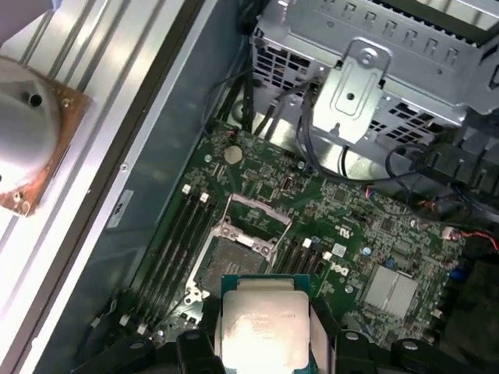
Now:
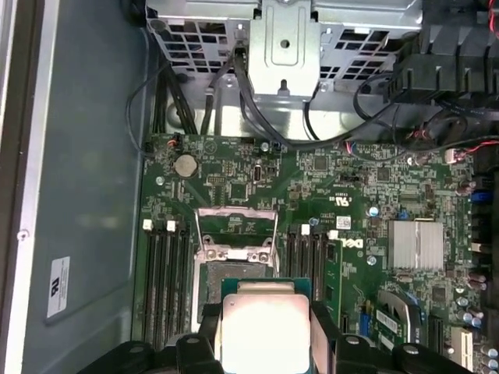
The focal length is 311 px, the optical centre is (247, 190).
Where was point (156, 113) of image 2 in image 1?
[225, 103]
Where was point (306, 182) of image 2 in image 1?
[322, 206]
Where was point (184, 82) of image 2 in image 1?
[257, 86]
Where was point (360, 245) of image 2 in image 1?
[345, 273]
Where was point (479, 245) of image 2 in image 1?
[440, 313]
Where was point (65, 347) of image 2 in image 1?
[104, 253]
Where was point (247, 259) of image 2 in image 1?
[251, 247]
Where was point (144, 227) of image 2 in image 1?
[183, 189]
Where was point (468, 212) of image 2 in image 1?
[443, 283]
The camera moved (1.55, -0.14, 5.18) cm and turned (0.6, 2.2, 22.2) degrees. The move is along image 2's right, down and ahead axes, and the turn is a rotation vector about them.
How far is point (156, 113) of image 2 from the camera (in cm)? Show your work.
Match in image 1: (225, 103)
Lens distortion: small
Without the rotation = (225, 103) rotated by (-0.6, -2.2, -22.2) degrees = (183, 123)
Parallax in x = 183 - 156 = 27 px
Pixels from centre = 183 - 247 = -64 px
Depth = (focal length * move right - pixels from centre * move ahead) / parallax = (311 * 1.55 - (-64) * 5.18) / 27 = (482.05 - (-331.52)) / 27 = 813.57 / 27 = 30.1 cm
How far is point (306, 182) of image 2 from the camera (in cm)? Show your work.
Match in image 1: (322, 206)
Lens distortion: small
Without the rotation = (322, 206) rotated by (-0.6, -2.2, -22.2) degrees = (311, 182)
Parallax in x = 311 - 306 = 5 px, too small to triangulate
Depth ≈ 28.3 cm
